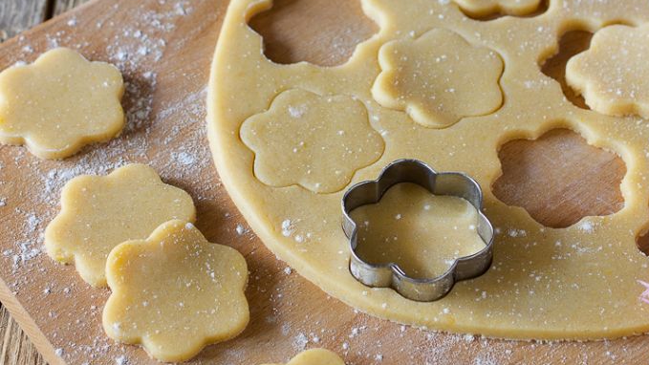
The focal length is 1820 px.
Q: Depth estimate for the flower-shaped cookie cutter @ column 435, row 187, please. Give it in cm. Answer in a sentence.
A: The flower-shaped cookie cutter @ column 435, row 187 is at a depth of 72.3 cm.
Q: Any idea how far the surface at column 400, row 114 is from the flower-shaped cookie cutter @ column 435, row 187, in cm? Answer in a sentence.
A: The straight-line distance between the surface at column 400, row 114 and the flower-shaped cookie cutter @ column 435, row 187 is 4.1 cm.
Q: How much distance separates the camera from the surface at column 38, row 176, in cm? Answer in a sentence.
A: From the lens, the surface at column 38, row 176 is about 73.6 cm away.
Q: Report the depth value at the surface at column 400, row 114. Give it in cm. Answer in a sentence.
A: Relative to the camera, the surface at column 400, row 114 sits at a depth of 75.0 cm.
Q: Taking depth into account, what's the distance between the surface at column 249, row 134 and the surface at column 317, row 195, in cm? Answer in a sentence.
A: A straight line from the surface at column 249, row 134 to the surface at column 317, row 195 would be 4.0 cm long.
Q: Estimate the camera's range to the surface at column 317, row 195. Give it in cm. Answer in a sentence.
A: The surface at column 317, row 195 appears at a camera distance of 72.3 cm.
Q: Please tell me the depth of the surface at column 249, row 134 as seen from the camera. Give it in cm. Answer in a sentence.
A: The camera sees the surface at column 249, row 134 at a depth of 73.9 cm.
